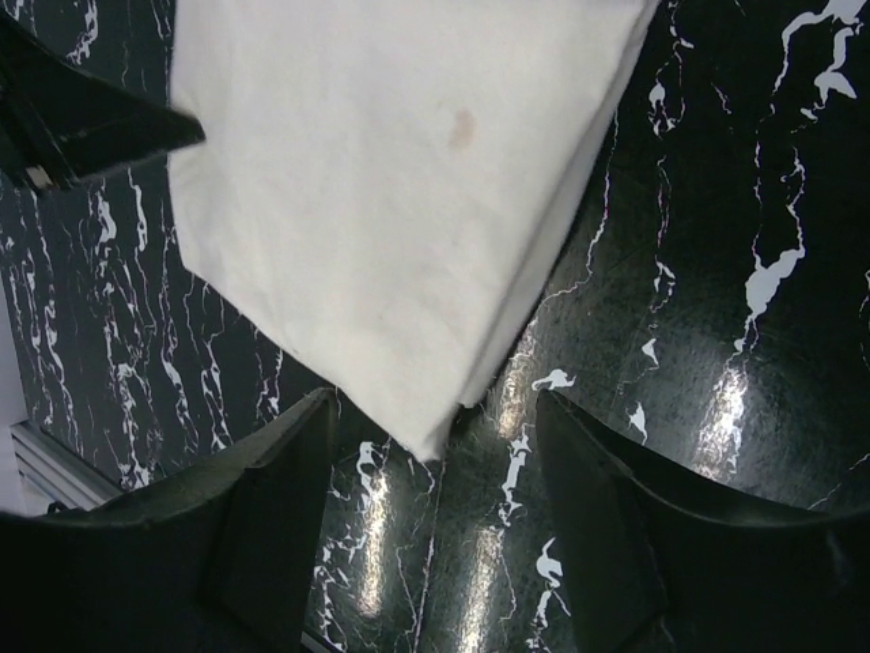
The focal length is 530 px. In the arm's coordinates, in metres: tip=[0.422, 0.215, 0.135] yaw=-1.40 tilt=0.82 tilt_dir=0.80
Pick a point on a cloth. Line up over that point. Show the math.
Cloth: pixel (378, 193)
Going straight down, the gripper lands at: (576, 321)
Error right in the picture ≈ -0.086 m
Error up in the picture ≈ 0.059 m
Picture right, in the arm's axes = (cos(yaw), sin(yaw)) = (cos(-1.40), sin(-1.40)) = (0.170, -0.985)
Picture up, in the arm's axes = (-sin(yaw), cos(yaw)) = (0.985, 0.170)
Move = error right · picture right + error up · picture up = -0.086 · (0.170, -0.985) + 0.059 · (0.985, 0.170) = (0.043, 0.095) m
Target = tip + move = (0.422, 0.215) + (0.043, 0.095) = (0.465, 0.310) m
Length of the move = √(0.043² + 0.095²) = 0.104 m
Lined up to begin with (within 0.02 m)? 0.104 ≥ 0.02, so no
